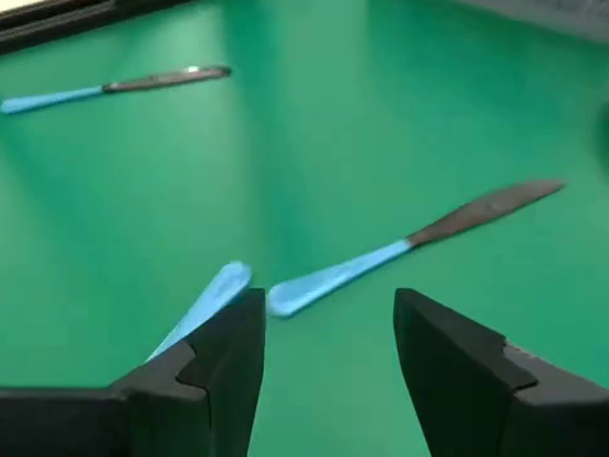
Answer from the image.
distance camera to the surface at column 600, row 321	24.4 cm.
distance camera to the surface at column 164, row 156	34.7 cm.
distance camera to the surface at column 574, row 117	34.5 cm.
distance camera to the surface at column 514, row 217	29.0 cm.
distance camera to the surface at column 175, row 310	26.3 cm.
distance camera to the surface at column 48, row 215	31.7 cm.
